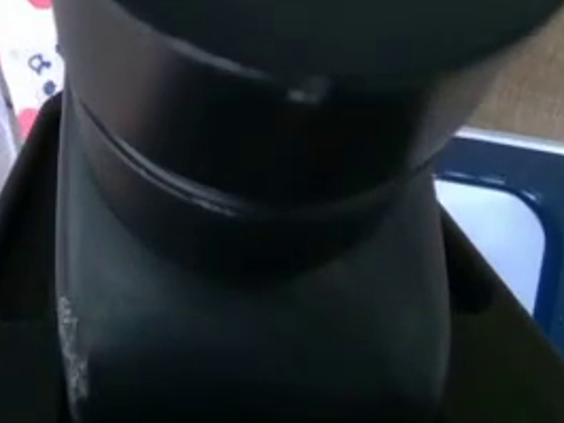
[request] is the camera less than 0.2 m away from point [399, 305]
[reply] yes
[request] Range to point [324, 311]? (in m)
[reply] 0.07 m
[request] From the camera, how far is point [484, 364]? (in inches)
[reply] 3 in
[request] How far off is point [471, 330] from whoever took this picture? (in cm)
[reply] 9 cm
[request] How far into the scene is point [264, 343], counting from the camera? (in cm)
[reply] 7 cm
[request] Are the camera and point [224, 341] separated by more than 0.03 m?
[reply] yes
